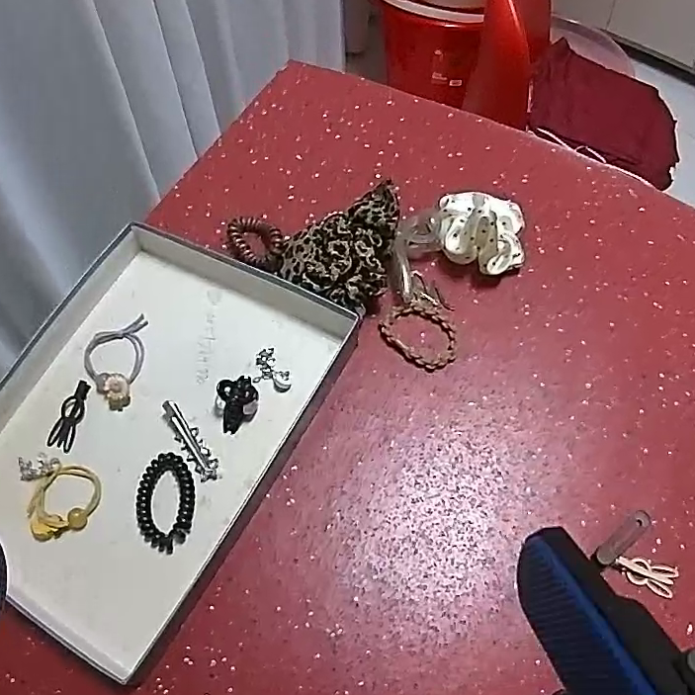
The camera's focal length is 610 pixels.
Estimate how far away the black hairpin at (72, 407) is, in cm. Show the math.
Physical size ≈ 5.3 cm
Endpoints: (58, 447), (82, 381)
Size in the image = √((82 - 58)² + (447 - 381)²) = 70 px
Depth = focal length · physical size / size in the image = 610 · 5.3 / 70 = 46.2 cm
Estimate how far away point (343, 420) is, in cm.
42.3
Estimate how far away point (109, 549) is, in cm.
39.3
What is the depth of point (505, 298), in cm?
45.4
